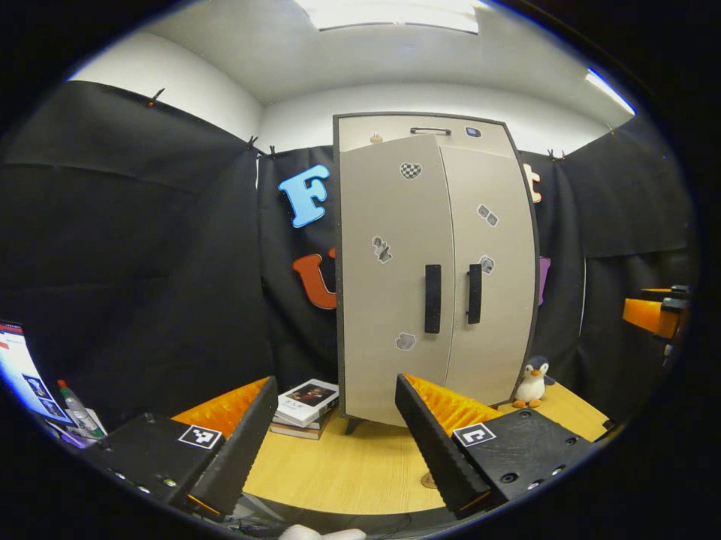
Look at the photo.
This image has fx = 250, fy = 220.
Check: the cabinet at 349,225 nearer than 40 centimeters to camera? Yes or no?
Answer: No.
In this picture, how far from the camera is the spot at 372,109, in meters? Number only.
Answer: 1.35
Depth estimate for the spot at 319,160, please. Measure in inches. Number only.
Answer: 42
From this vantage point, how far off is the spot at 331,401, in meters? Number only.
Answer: 0.71
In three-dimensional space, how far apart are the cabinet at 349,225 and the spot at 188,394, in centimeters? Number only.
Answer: 89
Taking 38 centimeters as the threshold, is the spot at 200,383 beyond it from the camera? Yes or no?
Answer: Yes.
